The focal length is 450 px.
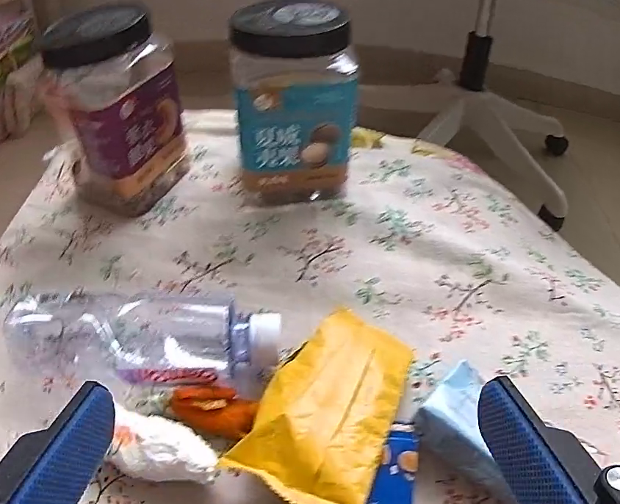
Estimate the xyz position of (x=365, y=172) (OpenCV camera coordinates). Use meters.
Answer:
(0.053, -0.076, 0.425)

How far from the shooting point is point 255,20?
0.304 metres

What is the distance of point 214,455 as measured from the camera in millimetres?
220

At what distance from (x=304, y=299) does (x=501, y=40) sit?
1132 millimetres

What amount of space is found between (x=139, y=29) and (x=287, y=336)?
0.248 m

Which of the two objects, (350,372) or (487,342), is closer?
(350,372)

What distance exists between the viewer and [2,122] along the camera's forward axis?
950 millimetres

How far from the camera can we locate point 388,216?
37.2cm

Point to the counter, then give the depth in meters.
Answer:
(453, 230), 0.372 meters

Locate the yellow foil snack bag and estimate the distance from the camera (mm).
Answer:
(332, 414), 219 mm

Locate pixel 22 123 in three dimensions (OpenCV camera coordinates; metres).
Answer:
(-0.747, -0.339, 0.976)

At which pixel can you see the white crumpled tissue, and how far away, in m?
(159,447), 0.211 m

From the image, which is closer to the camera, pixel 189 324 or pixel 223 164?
pixel 189 324

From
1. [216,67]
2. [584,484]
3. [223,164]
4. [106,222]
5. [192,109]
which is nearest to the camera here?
[584,484]

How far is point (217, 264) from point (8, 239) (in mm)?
212

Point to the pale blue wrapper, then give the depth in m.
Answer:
(460, 436), 0.218 m

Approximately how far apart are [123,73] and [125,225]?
0.426 feet

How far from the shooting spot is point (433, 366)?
28.7 cm

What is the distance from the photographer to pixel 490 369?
0.937 ft

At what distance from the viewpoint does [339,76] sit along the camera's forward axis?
12.33 inches

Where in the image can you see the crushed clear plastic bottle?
(137,336)

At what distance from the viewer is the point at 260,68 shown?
30.1 cm
